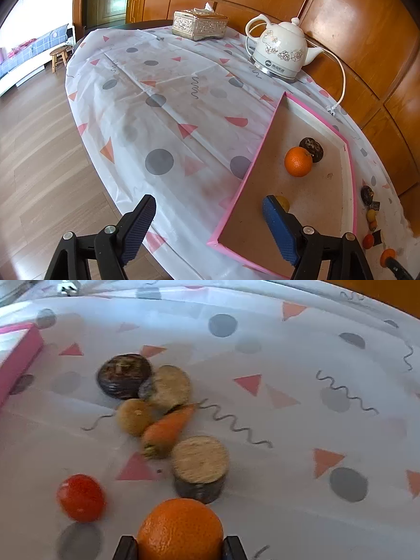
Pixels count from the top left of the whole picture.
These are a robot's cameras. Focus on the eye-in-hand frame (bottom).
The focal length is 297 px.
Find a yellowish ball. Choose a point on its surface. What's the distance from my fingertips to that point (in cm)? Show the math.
Where the fingertips would meet: pixel (181, 546), depth ≈ 12.9 cm
Yellowish ball: pixel (135, 416), depth ≈ 21.1 cm
Forward = object depth - fingertip depth = 21.1 - 12.9 = 8.2 cm
Right of the fingertips ≈ -3.2 cm
Down from the fingertips ≈ -7.1 cm
Distance = sqrt(forward^2 + right^2 + down^2) = sqrt(8.2^2 + (-3.2)^2 + (-7.1)^2) = 11.3 cm
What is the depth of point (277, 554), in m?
0.170
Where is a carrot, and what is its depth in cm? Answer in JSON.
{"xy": [168, 427], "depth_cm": 20.8}
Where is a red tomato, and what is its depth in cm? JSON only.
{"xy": [81, 497], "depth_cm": 17.6}
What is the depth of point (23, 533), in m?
0.183
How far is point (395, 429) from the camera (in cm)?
21.5
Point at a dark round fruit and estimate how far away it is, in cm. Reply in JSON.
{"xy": [123, 375], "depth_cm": 23.4}
